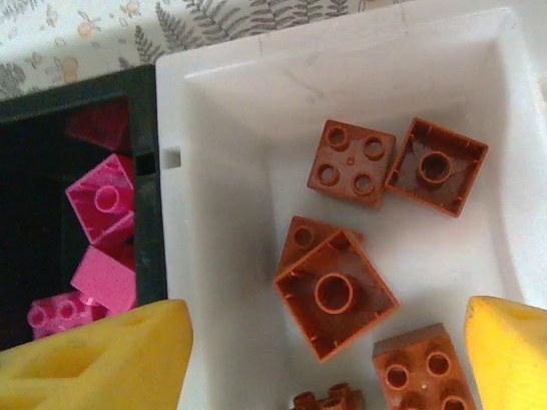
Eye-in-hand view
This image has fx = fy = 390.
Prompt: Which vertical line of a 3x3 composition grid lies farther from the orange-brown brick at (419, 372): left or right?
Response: left

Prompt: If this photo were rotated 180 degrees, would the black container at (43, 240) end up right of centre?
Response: yes

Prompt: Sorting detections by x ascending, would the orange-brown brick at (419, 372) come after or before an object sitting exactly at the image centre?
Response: after

